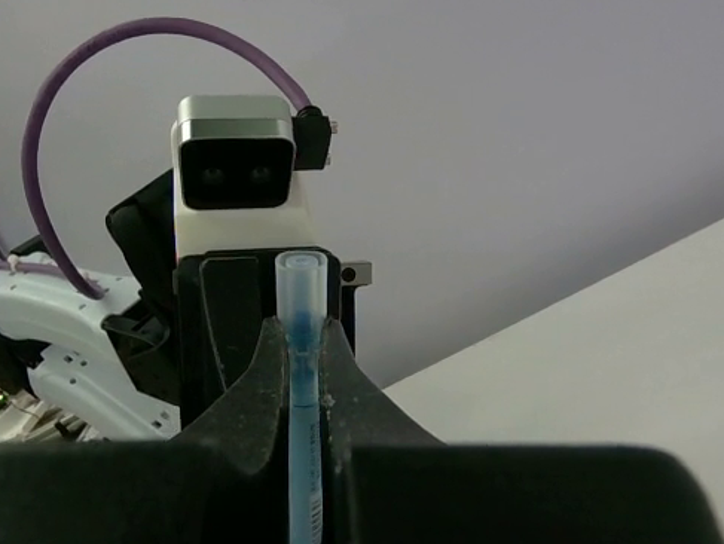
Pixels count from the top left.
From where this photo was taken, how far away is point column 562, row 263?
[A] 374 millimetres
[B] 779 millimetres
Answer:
[B] 779 millimetres
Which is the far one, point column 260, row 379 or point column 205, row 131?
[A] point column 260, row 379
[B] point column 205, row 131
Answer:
[B] point column 205, row 131
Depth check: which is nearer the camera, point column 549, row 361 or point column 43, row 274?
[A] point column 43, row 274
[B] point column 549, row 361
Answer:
[A] point column 43, row 274
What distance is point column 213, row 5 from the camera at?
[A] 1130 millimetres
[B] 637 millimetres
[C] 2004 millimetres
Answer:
[B] 637 millimetres
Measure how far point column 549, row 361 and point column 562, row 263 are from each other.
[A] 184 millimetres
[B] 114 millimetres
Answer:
[A] 184 millimetres
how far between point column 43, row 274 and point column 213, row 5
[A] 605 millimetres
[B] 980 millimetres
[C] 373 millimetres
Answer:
[C] 373 millimetres
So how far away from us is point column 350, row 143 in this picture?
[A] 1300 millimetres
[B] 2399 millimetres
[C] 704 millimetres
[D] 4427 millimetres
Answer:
[C] 704 millimetres
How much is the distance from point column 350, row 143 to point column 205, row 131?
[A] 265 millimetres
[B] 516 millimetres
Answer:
[B] 516 millimetres
